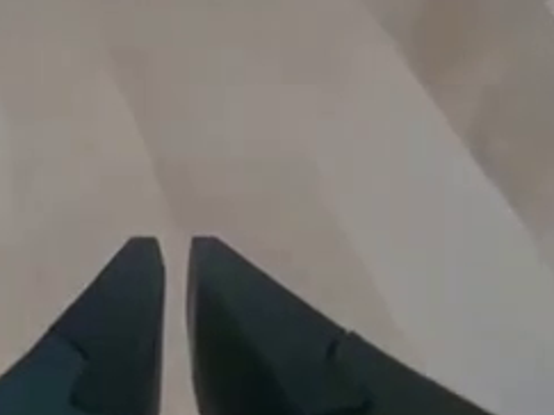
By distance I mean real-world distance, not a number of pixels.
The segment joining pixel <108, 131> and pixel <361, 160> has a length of 8.9 cm.
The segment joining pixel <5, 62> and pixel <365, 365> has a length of 25.3 cm.
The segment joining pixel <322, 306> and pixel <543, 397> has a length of 6.0 cm.
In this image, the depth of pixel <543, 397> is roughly 21.5 cm.
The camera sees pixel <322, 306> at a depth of 23.0 cm.
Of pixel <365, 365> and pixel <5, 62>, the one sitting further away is pixel <5, 62>.
